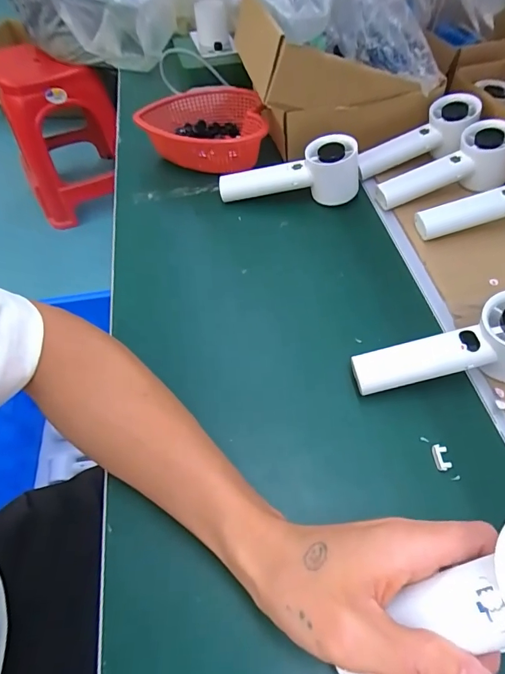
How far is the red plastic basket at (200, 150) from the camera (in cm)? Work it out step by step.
Endpoints: (133, 120), (260, 105)
Physical span ≈ 16.8 cm
Span in the image = √((260 − 133)² + (120 − 105)²) = 128 px
Focal length ≈ 420 px
Distance = focal length × physical span ÷ span in the image = 420 × 16.8 ÷ 128 = 55.1 cm
